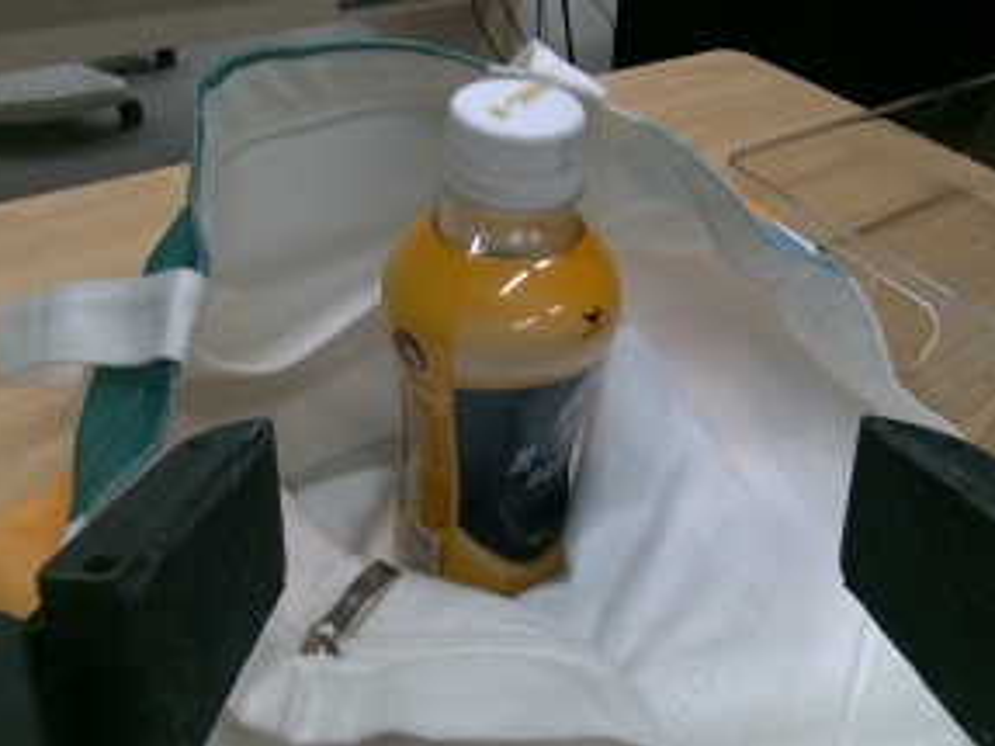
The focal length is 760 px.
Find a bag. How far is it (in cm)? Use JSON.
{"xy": [681, 692], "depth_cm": 22.9}
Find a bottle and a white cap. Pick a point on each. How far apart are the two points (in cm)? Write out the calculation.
Bottle: at (497, 272), depth ≈ 16.7 cm
White cap: at (514, 126), depth ≈ 15.0 cm
Gap across the image ≈ 2.6 cm
Depth gap = 16.7 − 15.0 = 1.7 cm
Total distance = √(gap across the image² + depth gap²) = √(2.6² + 1.7²) = 3.1 cm
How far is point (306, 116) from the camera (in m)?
0.22
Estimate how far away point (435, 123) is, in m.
0.24
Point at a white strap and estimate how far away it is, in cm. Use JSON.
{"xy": [98, 320], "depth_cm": 20.0}
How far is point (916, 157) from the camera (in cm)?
45.6
